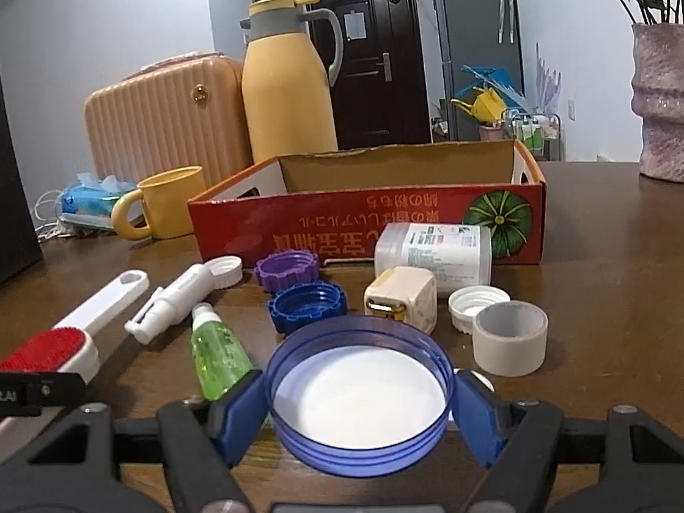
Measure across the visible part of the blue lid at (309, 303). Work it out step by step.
Physical span ≈ 5.3 cm
Edges: (271, 317), (343, 291)
Span in the image = √((343 − 271)² + (317 − 291)²) = 77 px
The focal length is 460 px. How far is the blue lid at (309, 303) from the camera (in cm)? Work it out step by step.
Distance = focal length × physical span ÷ span in the image = 460 × 5.3 ÷ 77 = 31.7 cm
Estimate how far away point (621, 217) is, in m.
0.450
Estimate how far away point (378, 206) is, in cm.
37.4
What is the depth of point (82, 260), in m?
0.546
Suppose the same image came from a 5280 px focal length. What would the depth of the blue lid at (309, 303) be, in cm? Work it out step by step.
Distance = focal length × physical span ÷ span in the image = 5280 × 5.3 ÷ 77 = 363.4 cm
